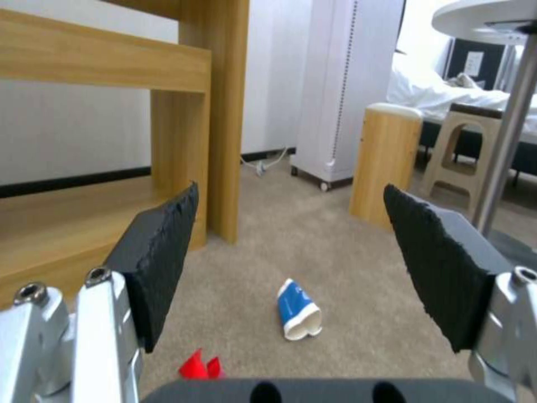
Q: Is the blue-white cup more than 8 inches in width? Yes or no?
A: No.
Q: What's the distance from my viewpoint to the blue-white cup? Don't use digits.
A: Twenty-five inches.
